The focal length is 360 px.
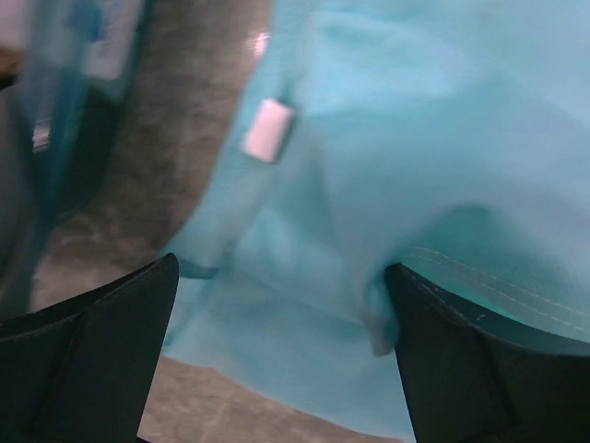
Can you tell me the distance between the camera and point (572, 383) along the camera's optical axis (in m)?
0.050

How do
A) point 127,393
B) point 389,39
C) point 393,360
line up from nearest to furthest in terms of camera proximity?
point 127,393 < point 389,39 < point 393,360

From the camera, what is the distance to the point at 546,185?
142 mm

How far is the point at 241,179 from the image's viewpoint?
180mm

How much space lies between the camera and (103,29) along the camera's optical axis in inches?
5.05

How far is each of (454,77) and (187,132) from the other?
0.402ft

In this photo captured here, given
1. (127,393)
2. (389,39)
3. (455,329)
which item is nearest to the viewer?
(455,329)

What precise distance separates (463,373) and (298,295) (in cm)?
11.5

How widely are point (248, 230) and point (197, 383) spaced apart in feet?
0.331

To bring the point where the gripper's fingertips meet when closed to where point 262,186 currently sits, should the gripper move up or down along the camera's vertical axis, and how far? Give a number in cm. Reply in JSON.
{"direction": "up", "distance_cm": 3.6}

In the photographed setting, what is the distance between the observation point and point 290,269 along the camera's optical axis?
0.600 feet

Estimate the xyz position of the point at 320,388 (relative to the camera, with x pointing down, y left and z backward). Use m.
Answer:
(0.094, -0.015, -0.206)

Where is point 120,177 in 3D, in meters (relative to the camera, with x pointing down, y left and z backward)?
(-0.024, 0.090, -0.186)

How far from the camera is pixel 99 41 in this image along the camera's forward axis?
12.9cm

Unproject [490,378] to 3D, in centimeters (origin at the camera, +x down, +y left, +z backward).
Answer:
(2.9, -3.7, -6.8)

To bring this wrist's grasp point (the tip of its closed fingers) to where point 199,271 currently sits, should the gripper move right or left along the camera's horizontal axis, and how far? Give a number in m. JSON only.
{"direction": "left", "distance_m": 0.045}

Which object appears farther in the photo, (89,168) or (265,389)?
(265,389)

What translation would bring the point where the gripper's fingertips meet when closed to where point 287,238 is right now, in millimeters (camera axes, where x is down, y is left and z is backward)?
(-10, -3, -31)

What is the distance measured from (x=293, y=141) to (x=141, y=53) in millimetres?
84

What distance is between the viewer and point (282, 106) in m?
0.165

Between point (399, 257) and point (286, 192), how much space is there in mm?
62

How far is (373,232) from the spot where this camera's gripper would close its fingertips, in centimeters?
4.3

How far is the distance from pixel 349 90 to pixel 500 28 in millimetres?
62

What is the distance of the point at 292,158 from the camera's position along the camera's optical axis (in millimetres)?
174

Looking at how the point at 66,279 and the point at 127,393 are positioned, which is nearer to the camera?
the point at 127,393

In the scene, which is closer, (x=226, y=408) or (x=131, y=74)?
(x=131, y=74)

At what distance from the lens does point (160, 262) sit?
136 millimetres
